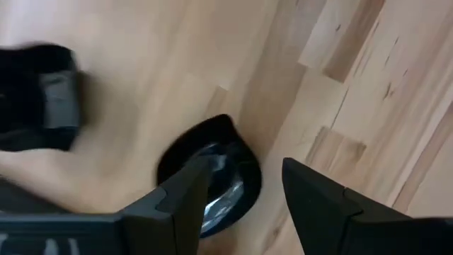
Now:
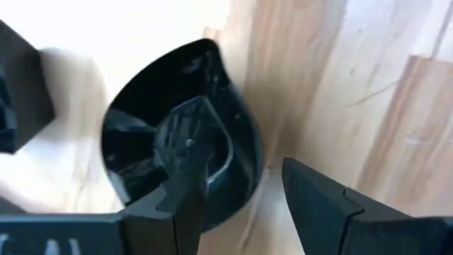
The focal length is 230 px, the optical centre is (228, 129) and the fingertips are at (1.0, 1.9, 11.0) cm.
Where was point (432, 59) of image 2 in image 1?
[330, 129]
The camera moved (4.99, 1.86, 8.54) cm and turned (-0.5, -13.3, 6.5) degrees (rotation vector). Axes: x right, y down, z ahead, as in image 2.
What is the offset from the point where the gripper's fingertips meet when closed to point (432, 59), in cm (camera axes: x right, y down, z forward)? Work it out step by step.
Match in image 1: (330, 129)
Lens distortion: small
Corrected for the turn = (330, 129) rotated by (0.5, 13.3, -6.5) degrees = (402, 110)
Disparity in y = 110 − 59 = 51 px
Pixels from centre = 110 − 129 = -19 px
Depth = (focal length × move down − pixels from centre × move ahead) ÷ disparity = (230 × 1.86 − (-19) × 8.54) ÷ 51 = (427.8 − (-162.26)) ÷ 51 = 590.06 ÷ 51 = 11.6 cm
Right of the camera = (x − centre x) × depth ÷ focal length = (432 − 228) × 11.6 ÷ 230 = 10.3 cm
Down from the camera = (y − centre y) × depth ÷ focal length = (59 − 129) × 11.6 ÷ 230 = -3.5 cm
From the fingertips = (right, down, depth) − fingertips = (10.3, -3.5, 11.6) − (1.0, 1.9, 11.0) = (9.3, -5.4, 0.6) cm
Would the fingertips close on that exact spot? no
